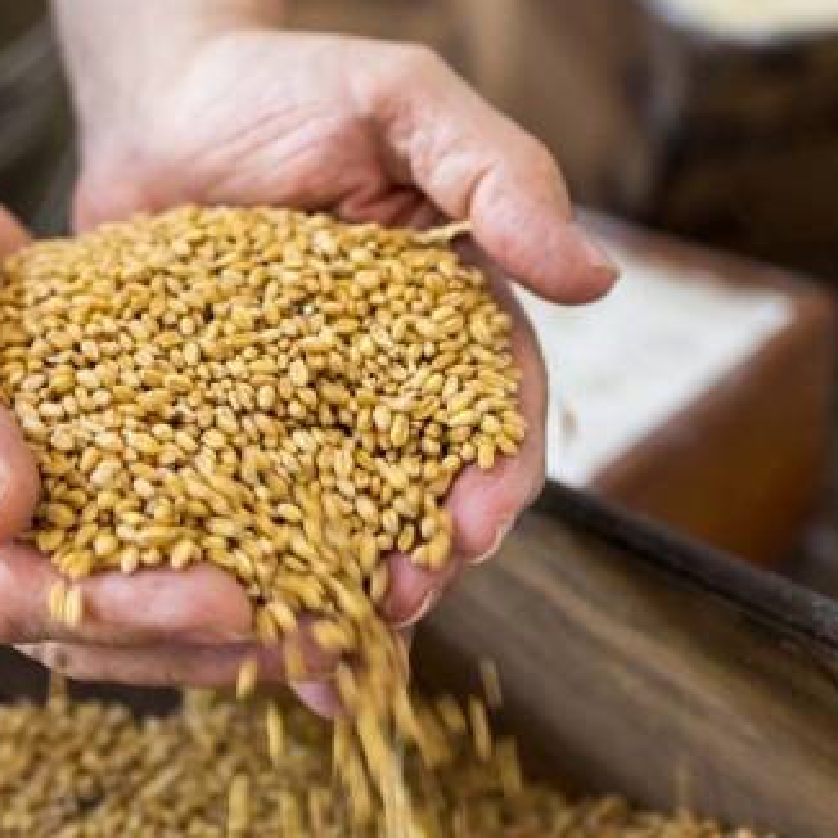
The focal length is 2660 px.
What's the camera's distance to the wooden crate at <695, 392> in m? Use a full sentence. The photo places the wooden crate at <695, 392> at a depth of 1.24 metres.
